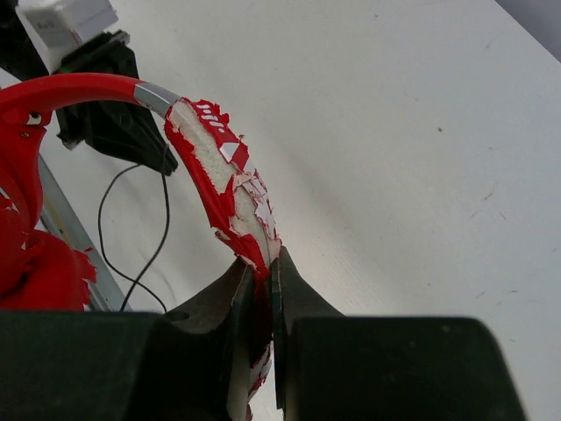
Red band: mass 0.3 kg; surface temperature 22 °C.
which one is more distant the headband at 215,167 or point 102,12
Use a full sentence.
Comparing how far the headband at 215,167 and point 102,12 are from the camera, the farther is point 102,12.

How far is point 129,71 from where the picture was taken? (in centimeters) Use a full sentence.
The range from the camera to point 129,71 is 30.1 centimeters.

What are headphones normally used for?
They are normally used for listening to audio.

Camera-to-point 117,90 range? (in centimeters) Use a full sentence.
The distance from the camera to point 117,90 is 12.2 centimeters.

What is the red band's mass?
The red band's mass is 0.3 kg.

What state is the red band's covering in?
It is torn and peeling, with pale material showing underneath.

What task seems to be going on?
A black gripper seems to be grasping a pair of headphones by the band.

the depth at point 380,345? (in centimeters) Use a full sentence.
In this image, the depth of point 380,345 is roughly 3.3 centimeters.

